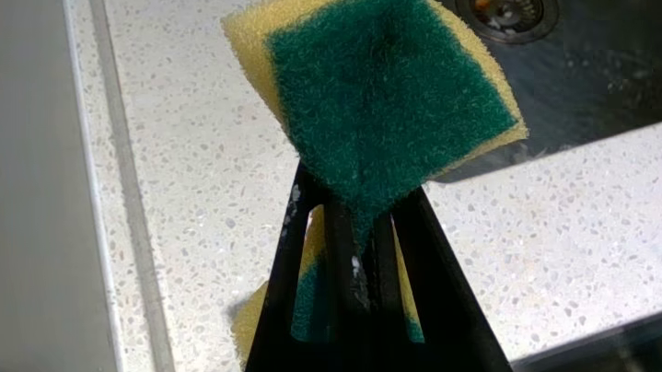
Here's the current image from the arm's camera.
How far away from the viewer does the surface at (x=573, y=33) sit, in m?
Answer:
about 0.692 meters
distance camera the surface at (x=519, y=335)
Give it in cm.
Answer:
about 26.3 centimeters
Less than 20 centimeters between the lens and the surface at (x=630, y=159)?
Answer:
no
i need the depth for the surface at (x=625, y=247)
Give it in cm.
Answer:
about 28.3 centimeters
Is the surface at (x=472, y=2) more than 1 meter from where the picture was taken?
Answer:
no
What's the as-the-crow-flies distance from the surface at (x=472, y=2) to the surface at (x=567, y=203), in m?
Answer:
about 0.469 meters
